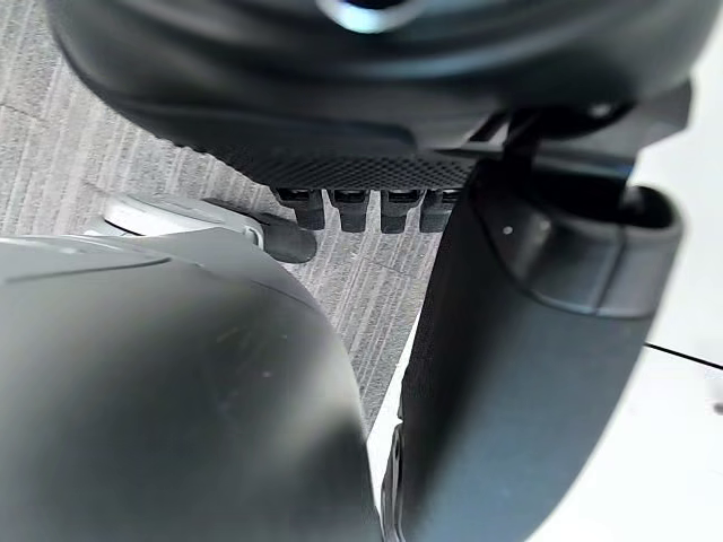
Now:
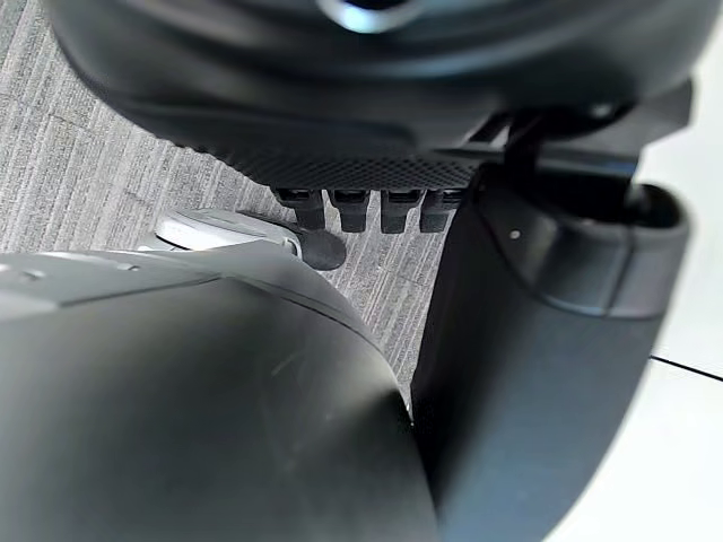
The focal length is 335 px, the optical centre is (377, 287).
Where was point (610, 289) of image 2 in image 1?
moved
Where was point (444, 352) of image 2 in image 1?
moved
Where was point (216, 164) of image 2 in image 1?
[179, 151]
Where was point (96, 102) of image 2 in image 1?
[49, 90]
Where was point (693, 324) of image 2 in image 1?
hidden
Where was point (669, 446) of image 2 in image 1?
[633, 424]
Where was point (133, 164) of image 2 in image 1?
[91, 153]
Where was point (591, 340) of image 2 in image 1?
moved
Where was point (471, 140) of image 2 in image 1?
on the gripper
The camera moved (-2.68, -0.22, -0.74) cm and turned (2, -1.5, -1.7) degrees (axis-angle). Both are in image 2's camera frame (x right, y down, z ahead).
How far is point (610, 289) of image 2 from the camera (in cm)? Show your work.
In image 1: it moved, so can't triangulate
Depth: about 5.0 cm
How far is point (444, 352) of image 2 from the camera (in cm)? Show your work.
In image 1: it moved, so can't triangulate
Depth: about 6.8 cm
